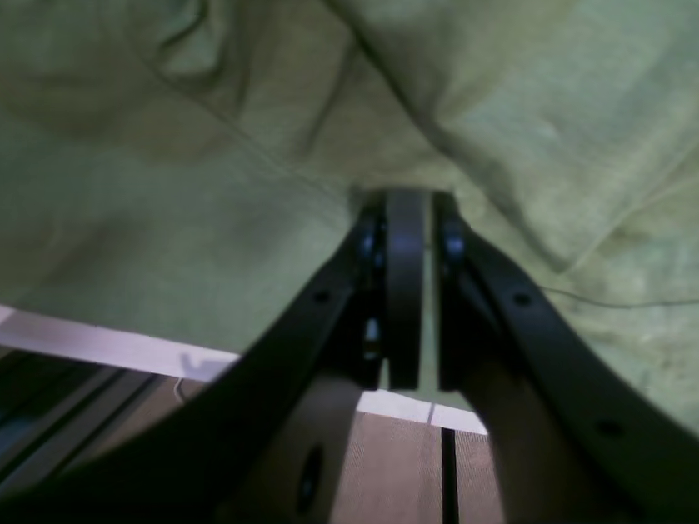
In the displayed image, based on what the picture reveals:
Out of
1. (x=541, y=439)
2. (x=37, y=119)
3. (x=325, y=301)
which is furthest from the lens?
(x=37, y=119)

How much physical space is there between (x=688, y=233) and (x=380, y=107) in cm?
11.2

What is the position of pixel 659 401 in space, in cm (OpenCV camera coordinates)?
(12.1, 5.5, 16.2)

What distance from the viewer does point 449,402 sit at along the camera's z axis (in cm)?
17.9

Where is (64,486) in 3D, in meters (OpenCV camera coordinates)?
(-0.028, 0.023, 0.051)

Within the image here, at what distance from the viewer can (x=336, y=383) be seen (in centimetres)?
8.0

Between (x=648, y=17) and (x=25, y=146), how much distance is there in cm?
19.5

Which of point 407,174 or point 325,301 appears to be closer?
point 325,301

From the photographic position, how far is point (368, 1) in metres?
0.12

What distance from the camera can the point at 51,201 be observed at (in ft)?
0.57

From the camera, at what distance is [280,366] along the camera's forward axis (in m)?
0.07

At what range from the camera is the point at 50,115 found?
161 millimetres

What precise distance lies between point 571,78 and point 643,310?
8.7cm

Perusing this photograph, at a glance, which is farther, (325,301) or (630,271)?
(630,271)

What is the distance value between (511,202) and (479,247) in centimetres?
4.8

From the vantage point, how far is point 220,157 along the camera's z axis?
157mm

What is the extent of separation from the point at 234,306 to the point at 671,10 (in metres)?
0.17

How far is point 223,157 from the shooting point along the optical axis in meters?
0.16

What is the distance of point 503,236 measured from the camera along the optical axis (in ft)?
0.49

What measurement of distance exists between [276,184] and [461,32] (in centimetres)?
7.5

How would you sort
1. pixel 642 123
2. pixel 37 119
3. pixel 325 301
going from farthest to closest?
pixel 37 119 → pixel 642 123 → pixel 325 301

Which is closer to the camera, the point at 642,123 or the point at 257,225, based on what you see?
the point at 642,123

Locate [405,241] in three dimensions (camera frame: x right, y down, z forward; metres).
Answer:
(0.011, -0.004, 0.088)
